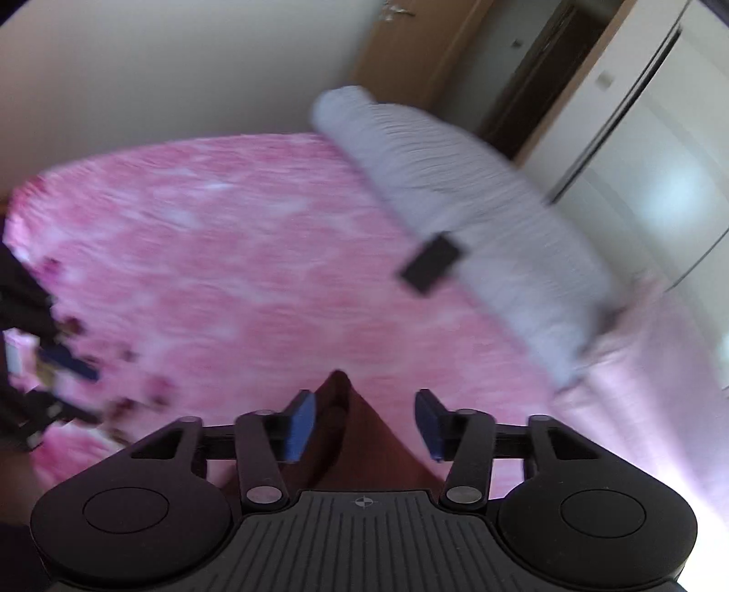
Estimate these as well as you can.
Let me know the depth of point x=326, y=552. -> 4.3 cm.
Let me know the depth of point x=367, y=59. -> 134.2 cm.
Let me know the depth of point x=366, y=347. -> 49.0 cm.
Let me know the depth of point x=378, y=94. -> 159.0 cm.
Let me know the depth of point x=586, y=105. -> 135.0 cm.
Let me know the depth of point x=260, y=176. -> 60.5 cm.
